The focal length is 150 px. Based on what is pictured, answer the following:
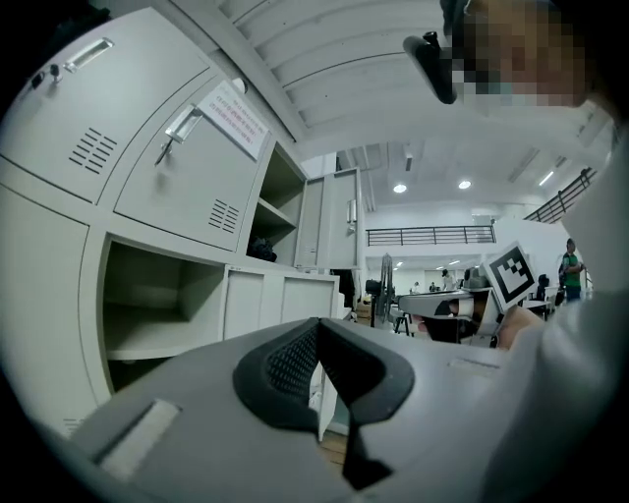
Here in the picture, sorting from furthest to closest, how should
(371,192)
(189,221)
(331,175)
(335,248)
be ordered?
1. (371,192)
2. (331,175)
3. (335,248)
4. (189,221)

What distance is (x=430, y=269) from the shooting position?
5780 millimetres

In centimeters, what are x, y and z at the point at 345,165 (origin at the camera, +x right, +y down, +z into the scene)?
(85.7, -253.7, 406.7)

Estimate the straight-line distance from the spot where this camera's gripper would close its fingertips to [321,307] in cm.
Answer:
18.6

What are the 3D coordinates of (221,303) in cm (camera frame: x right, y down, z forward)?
(-21.6, 12.1, 29.4)

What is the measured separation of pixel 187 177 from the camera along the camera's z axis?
21.4 centimetres

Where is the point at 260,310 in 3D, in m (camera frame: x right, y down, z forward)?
(-0.116, 0.127, 0.287)

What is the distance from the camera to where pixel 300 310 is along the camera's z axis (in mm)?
290

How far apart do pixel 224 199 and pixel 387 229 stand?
709.2 cm

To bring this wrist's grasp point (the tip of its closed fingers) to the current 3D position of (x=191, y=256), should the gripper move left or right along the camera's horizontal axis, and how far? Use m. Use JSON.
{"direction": "left", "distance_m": 0.250}

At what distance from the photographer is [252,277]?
0.31 meters

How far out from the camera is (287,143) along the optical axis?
3.993ft

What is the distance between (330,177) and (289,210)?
0.25m

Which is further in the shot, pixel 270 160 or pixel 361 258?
pixel 270 160

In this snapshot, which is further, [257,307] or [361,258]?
[361,258]

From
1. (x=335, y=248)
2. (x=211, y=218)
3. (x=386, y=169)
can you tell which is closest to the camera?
(x=211, y=218)

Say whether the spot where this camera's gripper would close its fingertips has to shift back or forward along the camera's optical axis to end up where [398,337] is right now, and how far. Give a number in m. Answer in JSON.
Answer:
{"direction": "back", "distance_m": 0.037}

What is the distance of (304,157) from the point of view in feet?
4.74

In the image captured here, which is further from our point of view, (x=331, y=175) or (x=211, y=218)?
(x=331, y=175)

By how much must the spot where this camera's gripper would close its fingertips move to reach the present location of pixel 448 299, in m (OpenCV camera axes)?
(0.167, 0.012, 0.044)

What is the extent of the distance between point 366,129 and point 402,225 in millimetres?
6136

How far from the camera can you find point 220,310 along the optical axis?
29.0 centimetres

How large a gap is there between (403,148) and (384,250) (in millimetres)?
4266

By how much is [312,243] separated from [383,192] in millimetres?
6227

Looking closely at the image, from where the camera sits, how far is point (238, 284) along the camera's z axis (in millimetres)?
308

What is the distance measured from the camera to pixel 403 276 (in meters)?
6.30

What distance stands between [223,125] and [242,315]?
0.45 m
